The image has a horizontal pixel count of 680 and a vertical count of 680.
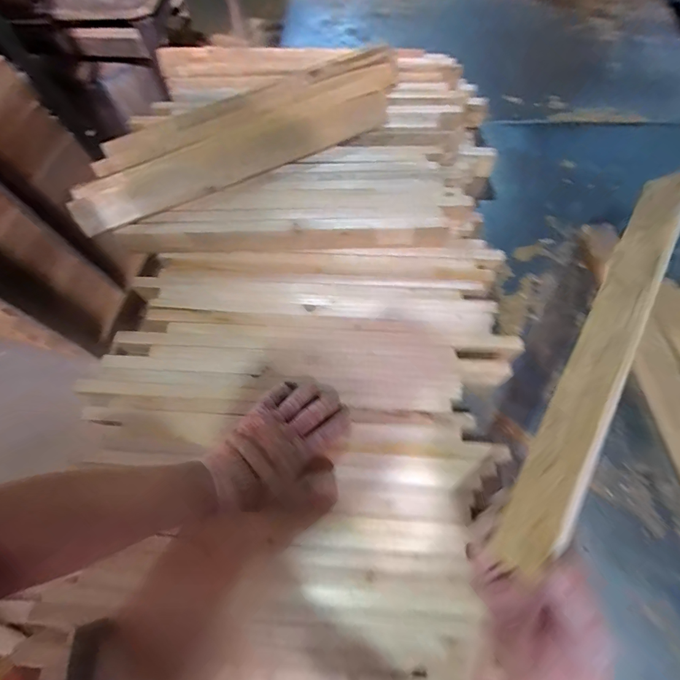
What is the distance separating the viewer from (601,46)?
90.0 cm

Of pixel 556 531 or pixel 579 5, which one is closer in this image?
pixel 556 531

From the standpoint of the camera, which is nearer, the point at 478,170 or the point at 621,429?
the point at 621,429

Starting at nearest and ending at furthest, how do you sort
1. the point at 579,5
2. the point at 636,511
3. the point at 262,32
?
the point at 636,511 < the point at 579,5 < the point at 262,32

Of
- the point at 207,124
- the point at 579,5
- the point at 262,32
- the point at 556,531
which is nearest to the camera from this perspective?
the point at 556,531

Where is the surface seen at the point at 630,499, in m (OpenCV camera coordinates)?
(0.379, 0.208, 0.505)

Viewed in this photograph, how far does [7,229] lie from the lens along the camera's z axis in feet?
2.995

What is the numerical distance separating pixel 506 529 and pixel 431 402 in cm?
19.0

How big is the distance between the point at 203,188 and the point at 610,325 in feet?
1.832

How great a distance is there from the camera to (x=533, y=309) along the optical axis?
62.2cm

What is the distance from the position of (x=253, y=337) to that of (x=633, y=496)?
1.806 feet

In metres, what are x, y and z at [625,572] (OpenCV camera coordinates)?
(0.354, 0.289, 0.480)

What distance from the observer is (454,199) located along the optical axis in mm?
585

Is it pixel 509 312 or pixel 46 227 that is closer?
pixel 509 312

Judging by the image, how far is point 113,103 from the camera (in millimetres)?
1289

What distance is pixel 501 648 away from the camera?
1.067 feet

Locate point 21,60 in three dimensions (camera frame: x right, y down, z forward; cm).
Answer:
(-70.1, -61.5, 85.1)

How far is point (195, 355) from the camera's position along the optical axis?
55.0 centimetres

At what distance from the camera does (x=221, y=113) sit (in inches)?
23.82

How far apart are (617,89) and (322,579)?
113.2 centimetres

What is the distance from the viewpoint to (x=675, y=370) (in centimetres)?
55.0

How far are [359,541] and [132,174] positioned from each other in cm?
59.1

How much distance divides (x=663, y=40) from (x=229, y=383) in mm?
1231
